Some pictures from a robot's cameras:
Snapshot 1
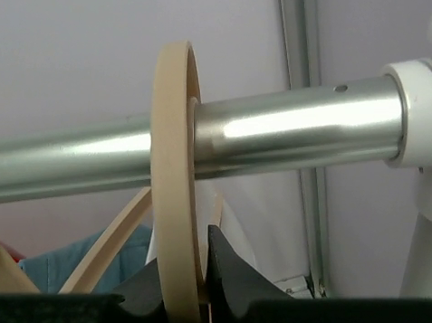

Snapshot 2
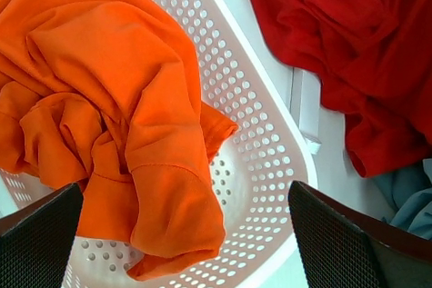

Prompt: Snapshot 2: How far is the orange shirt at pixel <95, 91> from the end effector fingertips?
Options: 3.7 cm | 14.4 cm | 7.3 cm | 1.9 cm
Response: 14.4 cm

